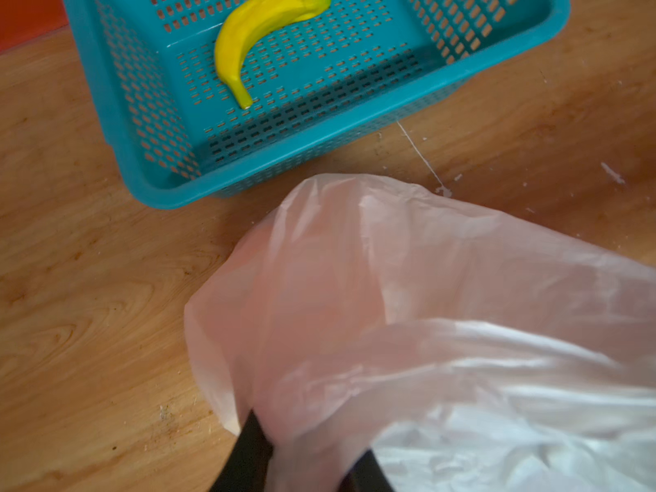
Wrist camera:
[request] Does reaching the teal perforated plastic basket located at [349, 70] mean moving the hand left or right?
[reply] Confirmed: right.
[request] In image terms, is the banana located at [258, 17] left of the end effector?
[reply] Yep.
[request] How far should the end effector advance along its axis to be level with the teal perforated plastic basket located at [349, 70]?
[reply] Estimated 29.8 centimeters.
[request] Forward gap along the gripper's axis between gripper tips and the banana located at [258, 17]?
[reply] 30.3 centimeters ahead.
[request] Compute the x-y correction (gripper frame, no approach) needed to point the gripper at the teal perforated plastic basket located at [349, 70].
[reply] Move the gripper 6.1 centimeters right and 10.5 centimeters up.
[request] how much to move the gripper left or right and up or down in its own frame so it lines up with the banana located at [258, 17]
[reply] To line the gripper up with the banana located at [258, 17] in its own frame, it should move 3.9 centimeters left and 15.2 centimeters up.
